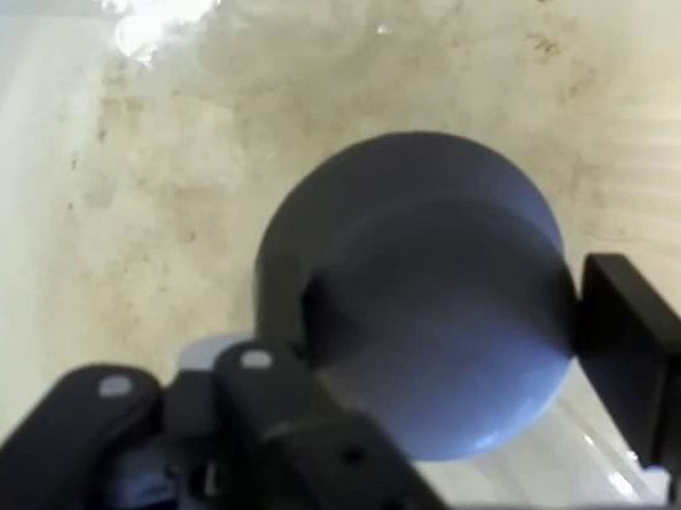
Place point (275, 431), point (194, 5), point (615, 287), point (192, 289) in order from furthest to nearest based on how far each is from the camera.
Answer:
point (192, 289) > point (194, 5) > point (615, 287) > point (275, 431)

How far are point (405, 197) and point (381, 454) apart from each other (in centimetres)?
7.7

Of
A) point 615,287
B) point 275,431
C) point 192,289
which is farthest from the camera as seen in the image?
point 192,289

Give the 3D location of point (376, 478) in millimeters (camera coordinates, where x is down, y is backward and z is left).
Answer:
(23, -94, -4)

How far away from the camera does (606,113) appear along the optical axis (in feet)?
0.93

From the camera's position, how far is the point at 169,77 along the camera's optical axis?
0.845ft

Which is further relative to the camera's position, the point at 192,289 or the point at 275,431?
the point at 192,289

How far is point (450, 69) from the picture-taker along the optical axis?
27.0 centimetres

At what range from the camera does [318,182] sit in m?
0.18

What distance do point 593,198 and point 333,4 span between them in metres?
0.10

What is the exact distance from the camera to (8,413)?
26.6 centimetres

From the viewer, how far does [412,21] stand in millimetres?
264

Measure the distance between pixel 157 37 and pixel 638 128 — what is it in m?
0.15

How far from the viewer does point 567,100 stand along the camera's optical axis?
279 mm

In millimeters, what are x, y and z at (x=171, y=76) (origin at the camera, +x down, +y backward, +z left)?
(-51, -257, 49)

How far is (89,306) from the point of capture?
27.2 cm

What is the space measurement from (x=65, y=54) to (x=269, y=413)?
0.567ft

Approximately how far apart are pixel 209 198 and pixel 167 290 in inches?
1.24

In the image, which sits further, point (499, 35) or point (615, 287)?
point (499, 35)

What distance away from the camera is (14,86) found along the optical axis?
0.819 ft

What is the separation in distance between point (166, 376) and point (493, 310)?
14.4 centimetres

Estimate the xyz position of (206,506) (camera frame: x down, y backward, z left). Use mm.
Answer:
(33, -120, 18)

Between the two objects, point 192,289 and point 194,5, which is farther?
point 192,289
